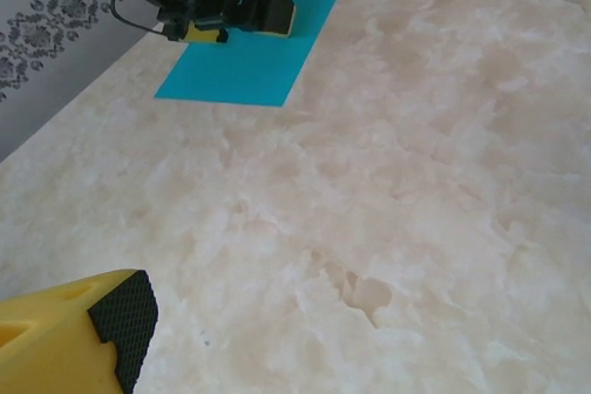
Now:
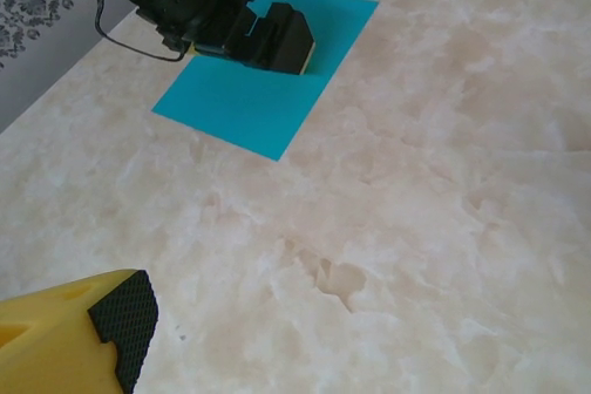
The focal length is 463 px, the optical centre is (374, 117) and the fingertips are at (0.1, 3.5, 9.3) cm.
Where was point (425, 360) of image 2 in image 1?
[450, 381]
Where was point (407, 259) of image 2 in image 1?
[434, 277]
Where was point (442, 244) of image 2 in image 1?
[470, 264]
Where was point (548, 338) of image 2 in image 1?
[576, 366]
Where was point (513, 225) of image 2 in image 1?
[543, 249]
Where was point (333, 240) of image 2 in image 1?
[360, 254]
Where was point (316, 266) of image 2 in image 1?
[341, 279]
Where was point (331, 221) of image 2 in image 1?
[358, 234]
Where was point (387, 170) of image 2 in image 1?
[416, 186]
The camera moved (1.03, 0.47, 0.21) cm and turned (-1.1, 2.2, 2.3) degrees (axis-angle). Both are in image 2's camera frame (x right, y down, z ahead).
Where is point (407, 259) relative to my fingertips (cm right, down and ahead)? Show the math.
Match in image 1: (434, 277)
Lens distortion: small
Without the rotation = (434, 277) rotated by (1.1, -2.2, -2.3) degrees = (422, 264)
Parallax in x = 422 - 407 = 15 px
Pixels from centre = 422 - 374 = 48 px
Depth = (focal length × move right - pixels from centre × move ahead) / parallax = (463 × 1.03 - 48 × 0.21) / 15 = (476.89 - 10.08) / 15 = 466.81 / 15 = 31.1 cm
Right of the camera = (x - centre x) × depth / focal length = (407 - 374) × 31.1 / 463 = 2.2 cm
Down from the camera = (y - centre y) × depth / focal length = (259 - 117) × 31.1 / 463 = 9.5 cm
From the fingertips = (right, down, depth) - fingertips = (2.2, 9.5, 31.1) - (0.1, 3.5, 9.3) = (2.1, 6.0, 21.8) cm
Between the fingers? no
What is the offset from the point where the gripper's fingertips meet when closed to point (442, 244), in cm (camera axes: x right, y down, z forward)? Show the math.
Match in image 1: (470, 264)
Lens distortion: small
Without the rotation = (470, 264) rotated by (1.1, -2.2, -2.3) degrees = (457, 250)
Parallax in x = 457 - 442 = 15 px
Pixels from centre = 457 - 374 = 83 px
Depth = (focal length × move right - pixels from centre × move ahead) / parallax = (463 × 1.03 - 83 × 0.21) / 15 = (476.89 - 17.43) / 15 = 459.46 / 15 = 30.6 cm
Right of the camera = (x - centre x) × depth / focal length = (442 - 374) × 30.6 / 463 = 4.5 cm
Down from the camera = (y - centre y) × depth / focal length = (244 - 117) × 30.6 / 463 = 8.4 cm
From the fingertips = (right, down, depth) - fingertips = (4.5, 8.4, 30.6) - (0.1, 3.5, 9.3) = (4.4, 4.9, 21.3) cm
Between the fingers? no
